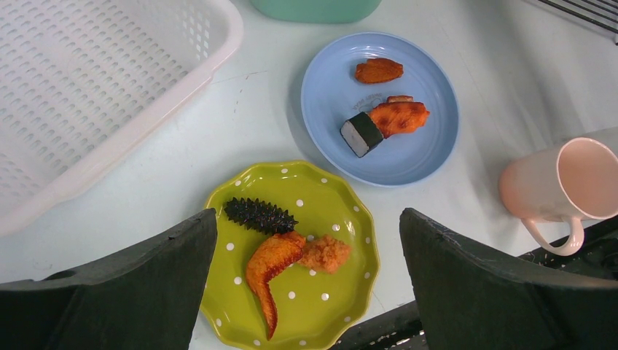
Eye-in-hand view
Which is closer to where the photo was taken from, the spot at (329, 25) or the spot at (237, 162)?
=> the spot at (237, 162)
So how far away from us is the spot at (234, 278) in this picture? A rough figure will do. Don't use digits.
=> twelve inches
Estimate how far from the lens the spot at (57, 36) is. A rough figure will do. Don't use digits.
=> thirteen inches
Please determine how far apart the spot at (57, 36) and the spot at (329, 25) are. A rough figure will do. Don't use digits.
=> twelve inches
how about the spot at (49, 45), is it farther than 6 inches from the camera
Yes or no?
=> yes
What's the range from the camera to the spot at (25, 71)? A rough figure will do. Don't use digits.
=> thirteen inches
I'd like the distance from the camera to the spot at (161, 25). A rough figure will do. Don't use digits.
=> fourteen inches
